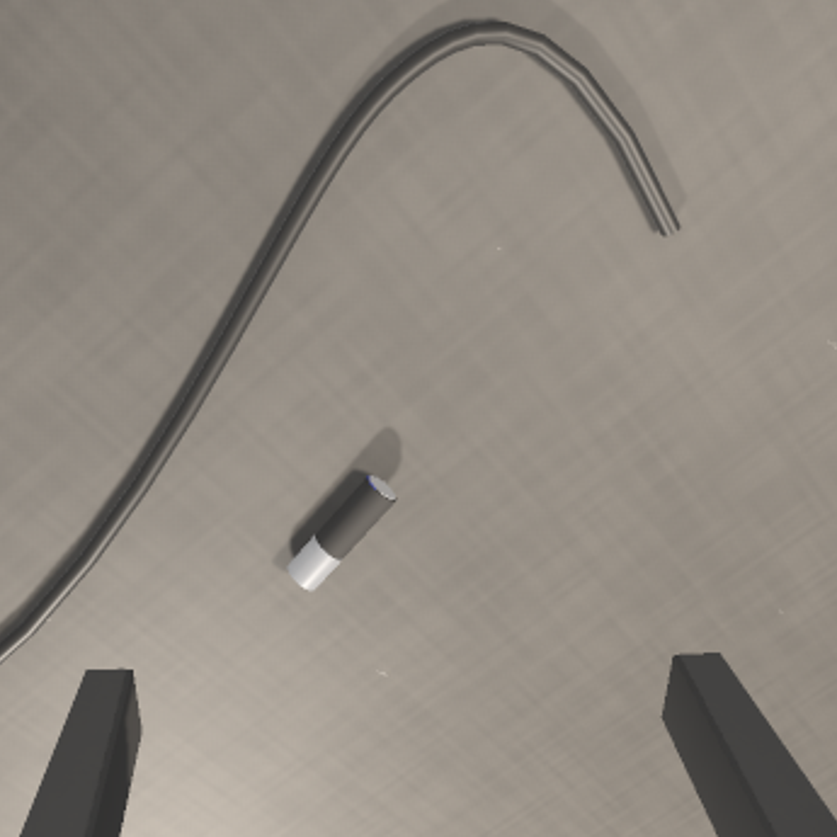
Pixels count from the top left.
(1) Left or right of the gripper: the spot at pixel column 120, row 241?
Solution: left
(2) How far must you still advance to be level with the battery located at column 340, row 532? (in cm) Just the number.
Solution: 19.4
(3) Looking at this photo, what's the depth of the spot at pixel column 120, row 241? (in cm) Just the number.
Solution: 29.8
